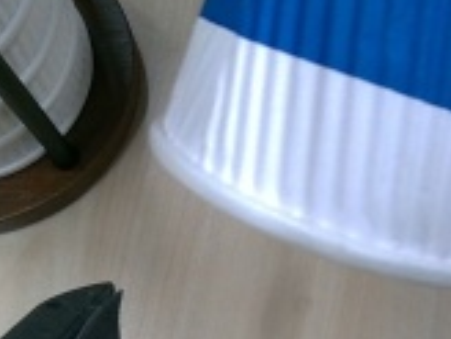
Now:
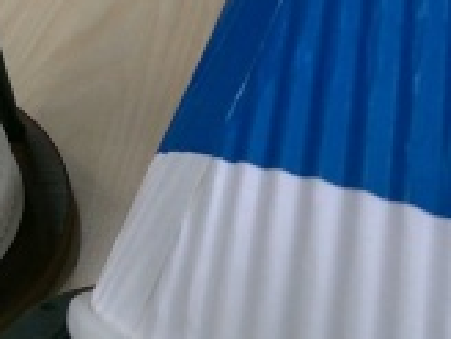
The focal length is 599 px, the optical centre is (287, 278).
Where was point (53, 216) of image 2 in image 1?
[120, 65]
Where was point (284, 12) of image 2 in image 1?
moved
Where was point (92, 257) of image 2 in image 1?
[158, 100]
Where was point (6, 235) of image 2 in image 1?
[82, 88]
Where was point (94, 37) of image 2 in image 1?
out of view
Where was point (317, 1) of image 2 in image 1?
moved
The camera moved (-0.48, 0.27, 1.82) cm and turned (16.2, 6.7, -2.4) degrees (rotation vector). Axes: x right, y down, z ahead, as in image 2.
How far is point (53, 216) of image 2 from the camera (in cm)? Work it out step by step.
In image 1: (120, 65)
Lens distortion: small
Without the rotation = (120, 65) rotated by (-16.2, -6.7, 2.4) degrees = (59, 230)
Disparity in y = 230 - 216 = 14 px
Pixels from centre = 230 - 278 = -48 px
Depth = (focal length * move down - pixels from centre * move ahead) / disparity = (599 * 0.27 - (-48) * 1.82) / 14 = (161.73 - (-87.36)) / 14 = 249.09 / 14 = 17.8 cm
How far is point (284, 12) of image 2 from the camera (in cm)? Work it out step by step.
In image 1: it moved, so can't triangulate
Depth ≈ 6.0 cm
